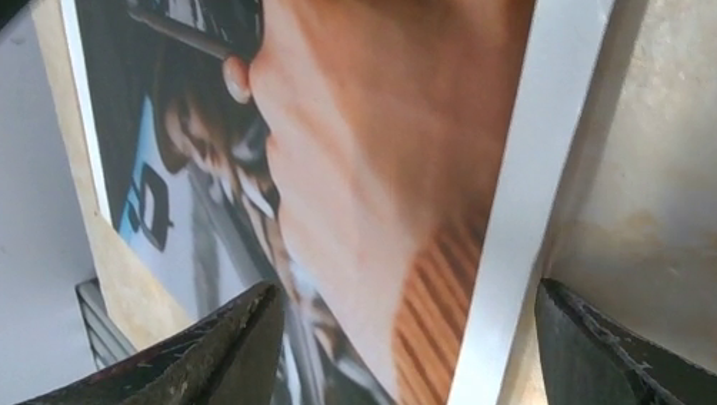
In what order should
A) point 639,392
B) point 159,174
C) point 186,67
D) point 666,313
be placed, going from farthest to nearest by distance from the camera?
point 159,174 > point 186,67 > point 666,313 > point 639,392

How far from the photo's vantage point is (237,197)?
255mm

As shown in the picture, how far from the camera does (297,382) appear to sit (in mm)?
267

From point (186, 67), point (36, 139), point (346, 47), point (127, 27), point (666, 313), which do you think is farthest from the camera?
point (36, 139)

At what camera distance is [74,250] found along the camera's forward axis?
551mm

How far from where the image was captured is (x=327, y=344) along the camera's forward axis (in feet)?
0.765

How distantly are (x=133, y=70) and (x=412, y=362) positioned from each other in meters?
0.194

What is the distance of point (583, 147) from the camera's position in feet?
0.406

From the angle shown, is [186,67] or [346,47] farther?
[186,67]

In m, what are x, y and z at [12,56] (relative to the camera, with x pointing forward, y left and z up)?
(0.454, 0.238, 0.102)

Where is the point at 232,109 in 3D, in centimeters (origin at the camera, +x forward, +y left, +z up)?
(23.1, 4.5, 3.4)

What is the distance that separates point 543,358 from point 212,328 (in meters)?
0.077

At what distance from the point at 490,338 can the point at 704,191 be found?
0.072 meters

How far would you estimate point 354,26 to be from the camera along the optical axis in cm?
16.2

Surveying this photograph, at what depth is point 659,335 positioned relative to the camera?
12.4 cm

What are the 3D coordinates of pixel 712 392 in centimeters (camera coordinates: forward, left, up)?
(7.8, -4.8, -2.6)

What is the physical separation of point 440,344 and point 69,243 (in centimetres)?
45.0

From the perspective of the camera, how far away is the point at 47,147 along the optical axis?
49.5 centimetres

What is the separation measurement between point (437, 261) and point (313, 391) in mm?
118

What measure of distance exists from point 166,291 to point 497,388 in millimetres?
258

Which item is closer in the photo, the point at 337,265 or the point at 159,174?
the point at 337,265

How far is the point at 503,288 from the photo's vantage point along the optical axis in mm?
152

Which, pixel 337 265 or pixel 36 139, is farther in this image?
pixel 36 139
